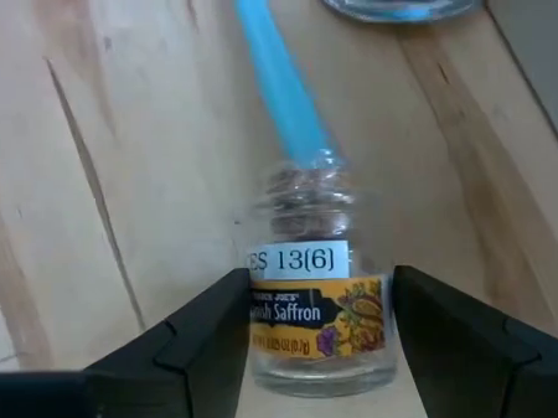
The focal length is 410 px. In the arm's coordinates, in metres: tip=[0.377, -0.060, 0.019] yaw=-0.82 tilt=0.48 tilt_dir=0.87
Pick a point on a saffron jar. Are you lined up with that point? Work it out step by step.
Saffron jar: pixel (319, 315)
Going straight down, the gripper lands at: (331, 289)
Error right in the image ≈ -0.003 m
Error up in the image ≈ -0.005 m
Image right, in the arm's axes = (cos(yaw), sin(yaw)) = (cos(-0.82), sin(-0.82)) = (0.682, -0.731)
Image up, in the arm's axes = (-sin(yaw), cos(yaw)) = (0.731, 0.682)
Move = error right * image right + error up * image up = -0.003 * (0.682, -0.731) + (-0.005) * (0.731, 0.682) = (-0.006, -0.001) m
Goal = tip + move = (0.377, -0.060) + (-0.006, -0.001) = (0.371, -0.061) m
Distance to move = sqrt((-0.006)^2 + (-0.001)^2) = 0.006 m
Lined up (within 0.02 m)? 0.006 < 0.02, so yes
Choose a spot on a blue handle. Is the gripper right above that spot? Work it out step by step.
Blue handle: pixel (283, 92)
Going straight down, the gripper lands at: (331, 289)
Error right in the image ≈ -0.016 m
Error up in the image ≈ 0.064 m
Image right, in the arm's axes = (cos(yaw), sin(yaw)) = (cos(-0.82), sin(-0.82)) = (0.682, -0.731)
Image up, in the arm's axes = (-sin(yaw), cos(yaw)) = (0.731, 0.682)
Move = error right * image right + error up * image up = -0.016 * (0.682, -0.731) + 0.064 * (0.731, 0.682) = (0.036, 0.055) m
Goal = tip + move = (0.377, -0.060) + (0.036, 0.055) = (0.413, -0.005) m
Distance to move = sqrt(0.036^2 + 0.055^2) = 0.066 m
Lined up (within 0.02 m)? 0.066 >= 0.02, so no
